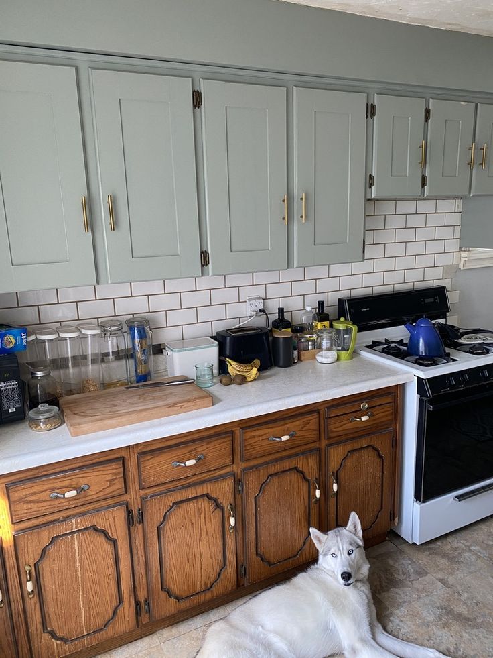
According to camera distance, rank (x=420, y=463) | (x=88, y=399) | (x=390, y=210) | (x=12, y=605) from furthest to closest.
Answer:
1. (x=390, y=210)
2. (x=420, y=463)
3. (x=88, y=399)
4. (x=12, y=605)

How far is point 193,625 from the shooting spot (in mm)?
2113

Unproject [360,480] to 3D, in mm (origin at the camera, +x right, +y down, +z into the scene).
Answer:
(546, 728, 2395)

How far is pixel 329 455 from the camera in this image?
2.28 metres

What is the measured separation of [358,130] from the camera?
7.86 feet

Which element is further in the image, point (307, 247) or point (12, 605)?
point (307, 247)

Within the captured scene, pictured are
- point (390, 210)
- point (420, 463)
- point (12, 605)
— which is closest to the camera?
point (12, 605)

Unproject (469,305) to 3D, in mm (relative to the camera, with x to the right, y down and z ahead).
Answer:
(1539, -161, 3428)

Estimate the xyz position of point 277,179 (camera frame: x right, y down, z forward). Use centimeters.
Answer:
(14, -67, 225)

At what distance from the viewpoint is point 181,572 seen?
6.61 ft

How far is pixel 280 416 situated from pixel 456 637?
1.13 m

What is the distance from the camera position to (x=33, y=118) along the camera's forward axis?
1.76 meters

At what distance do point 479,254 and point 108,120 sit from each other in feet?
8.32

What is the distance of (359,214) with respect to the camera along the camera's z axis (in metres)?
2.50

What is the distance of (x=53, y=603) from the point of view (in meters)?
1.80

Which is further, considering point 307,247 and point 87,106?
point 307,247

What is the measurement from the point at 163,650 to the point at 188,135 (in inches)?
81.7

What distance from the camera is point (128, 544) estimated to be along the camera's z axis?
1.89 m

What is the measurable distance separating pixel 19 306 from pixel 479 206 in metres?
2.72

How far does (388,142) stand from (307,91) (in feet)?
1.71

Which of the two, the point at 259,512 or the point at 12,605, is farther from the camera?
the point at 259,512

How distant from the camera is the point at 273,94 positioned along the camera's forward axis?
2.16 m

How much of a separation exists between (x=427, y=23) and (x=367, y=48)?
356mm
